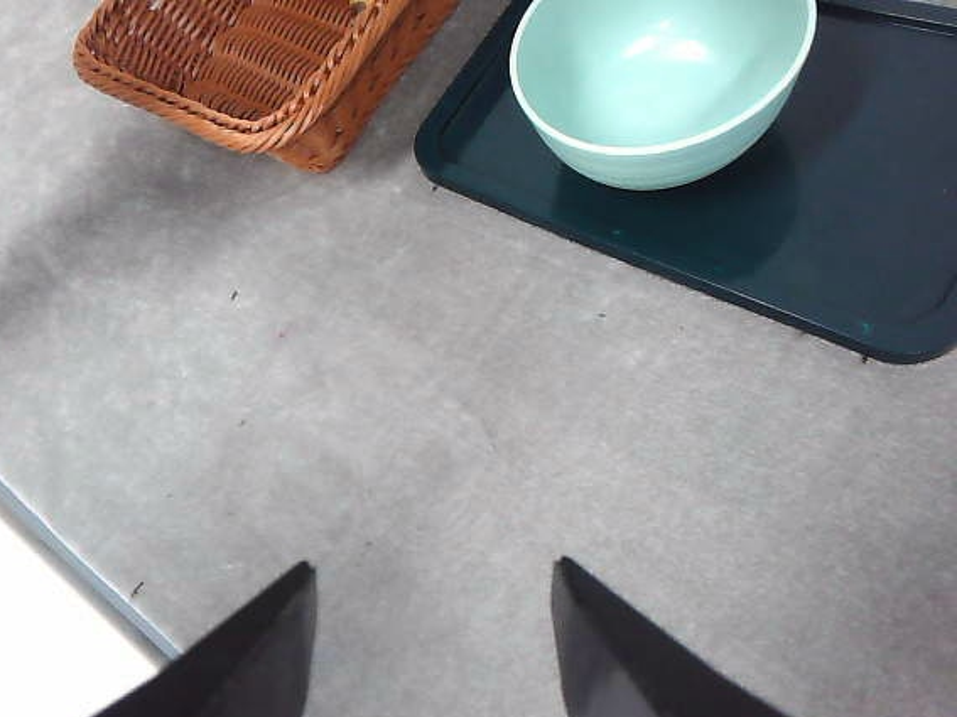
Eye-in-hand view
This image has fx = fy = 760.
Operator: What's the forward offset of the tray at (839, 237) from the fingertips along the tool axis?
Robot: 21.1 cm
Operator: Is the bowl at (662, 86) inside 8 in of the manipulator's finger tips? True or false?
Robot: false
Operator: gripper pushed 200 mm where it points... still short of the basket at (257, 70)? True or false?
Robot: true
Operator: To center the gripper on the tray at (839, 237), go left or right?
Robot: right
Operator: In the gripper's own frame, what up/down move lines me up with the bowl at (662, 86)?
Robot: 8.1 cm up
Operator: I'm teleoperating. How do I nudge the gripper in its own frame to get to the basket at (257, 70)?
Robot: 10.5 cm left; 9.3 cm up; 40.4 cm forward
